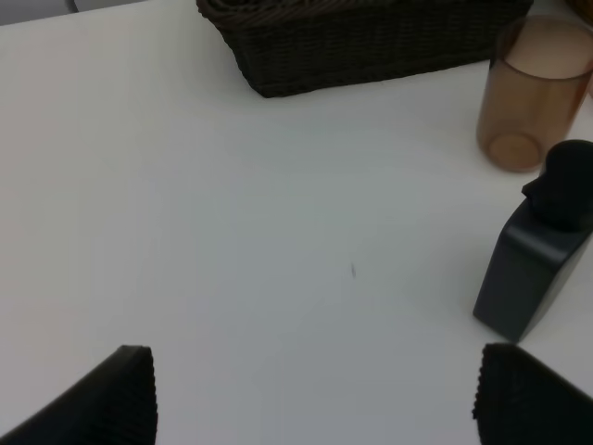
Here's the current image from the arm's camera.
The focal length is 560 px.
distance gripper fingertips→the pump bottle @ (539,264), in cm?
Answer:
about 19.4 cm
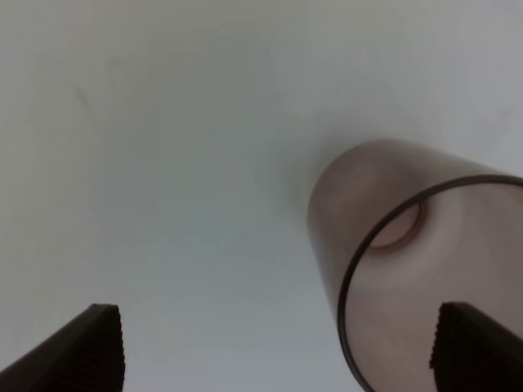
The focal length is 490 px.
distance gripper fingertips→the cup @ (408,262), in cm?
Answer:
about 10.9 cm
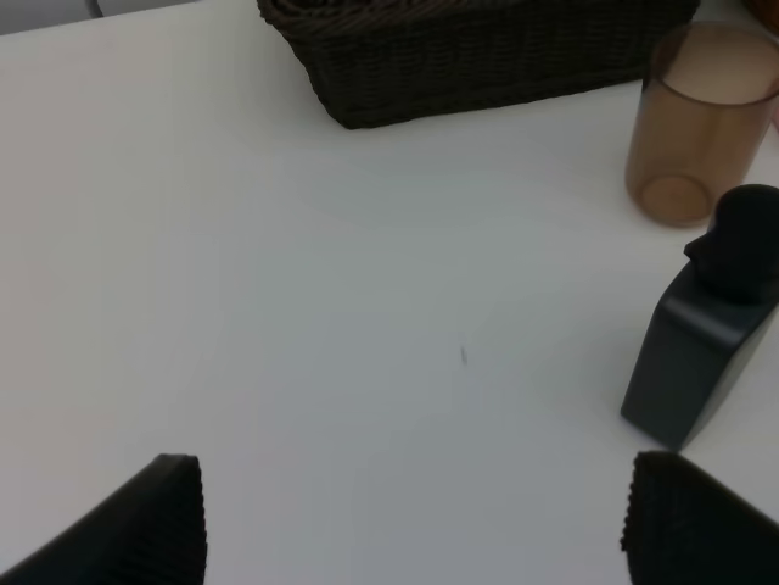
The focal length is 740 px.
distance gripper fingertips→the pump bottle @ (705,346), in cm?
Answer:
about 19.5 cm
